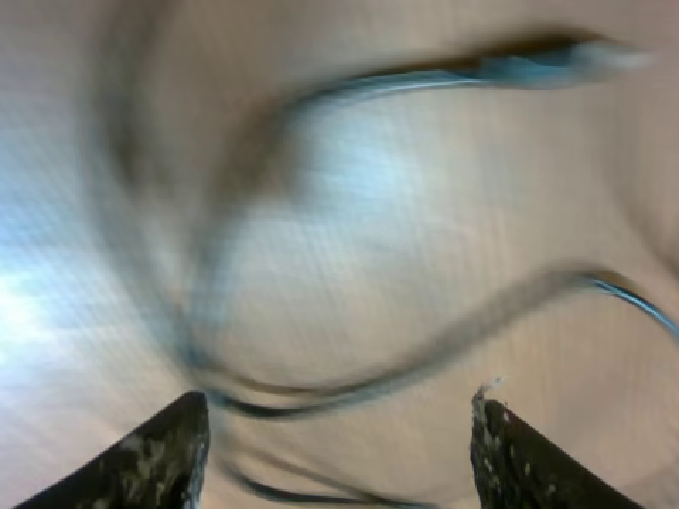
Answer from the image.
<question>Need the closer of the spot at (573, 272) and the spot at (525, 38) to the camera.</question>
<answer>The closer one is the spot at (525, 38).</answer>
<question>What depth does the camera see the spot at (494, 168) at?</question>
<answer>About 6.3 in from the camera.</answer>
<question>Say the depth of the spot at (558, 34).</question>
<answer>The camera is 5.6 in from the spot at (558, 34).</answer>
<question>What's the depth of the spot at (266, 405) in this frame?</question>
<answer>Approximately 7.2 in.</answer>
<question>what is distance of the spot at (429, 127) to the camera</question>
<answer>Approximately 5.7 in.</answer>
